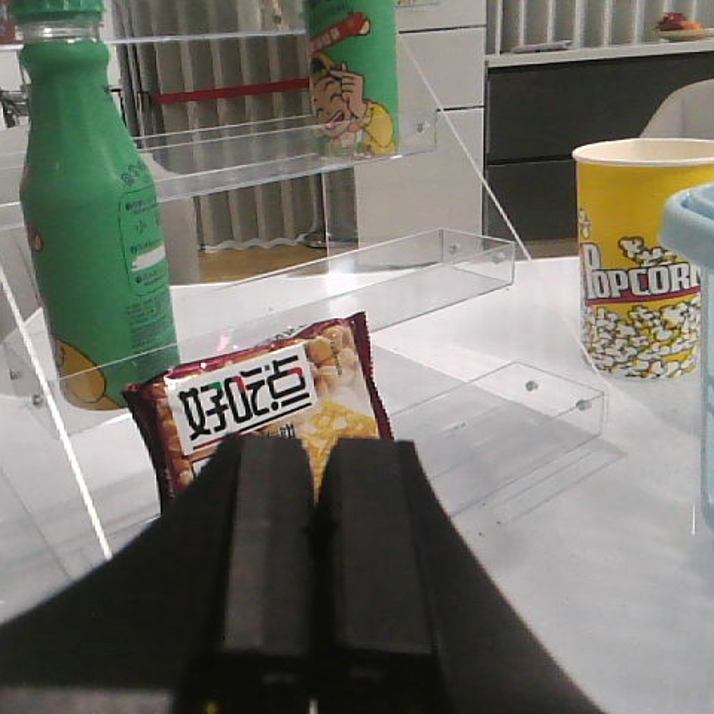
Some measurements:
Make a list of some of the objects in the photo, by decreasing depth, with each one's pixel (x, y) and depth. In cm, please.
1. green chip can: [354, 85]; 51.5 cm
2. brown snack packet: [314, 384]; 38.7 cm
3. green bottle: [89, 204]; 34.6 cm

